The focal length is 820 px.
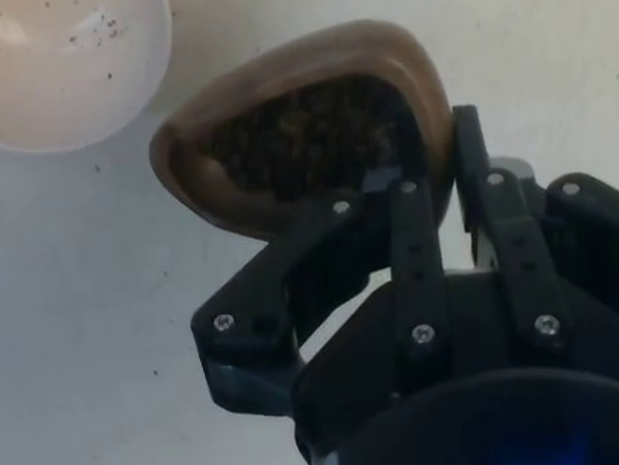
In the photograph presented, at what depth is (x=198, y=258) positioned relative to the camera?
0.472 metres

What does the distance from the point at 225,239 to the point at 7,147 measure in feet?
0.459

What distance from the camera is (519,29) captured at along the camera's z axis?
1.333ft

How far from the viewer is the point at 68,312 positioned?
0.487 metres

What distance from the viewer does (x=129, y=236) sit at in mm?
460

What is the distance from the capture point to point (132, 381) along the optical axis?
52.3 centimetres

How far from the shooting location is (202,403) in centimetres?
54.0

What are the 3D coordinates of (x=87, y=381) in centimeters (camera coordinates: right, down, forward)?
(-13.9, 9.4, 52.0)

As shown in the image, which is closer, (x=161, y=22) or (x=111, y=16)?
(x=161, y=22)

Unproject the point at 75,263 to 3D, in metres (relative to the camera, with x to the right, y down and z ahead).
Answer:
(-0.131, 0.018, 0.467)

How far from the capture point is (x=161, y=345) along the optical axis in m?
0.508

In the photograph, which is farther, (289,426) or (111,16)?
(289,426)

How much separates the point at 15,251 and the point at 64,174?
5.9 centimetres

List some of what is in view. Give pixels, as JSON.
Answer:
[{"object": "cup", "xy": [302, 128]}]

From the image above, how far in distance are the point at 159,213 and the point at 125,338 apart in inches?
3.70

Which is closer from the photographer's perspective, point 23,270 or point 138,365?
point 23,270

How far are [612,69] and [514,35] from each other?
0.189 feet

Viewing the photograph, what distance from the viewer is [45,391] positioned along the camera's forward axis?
1.712 ft
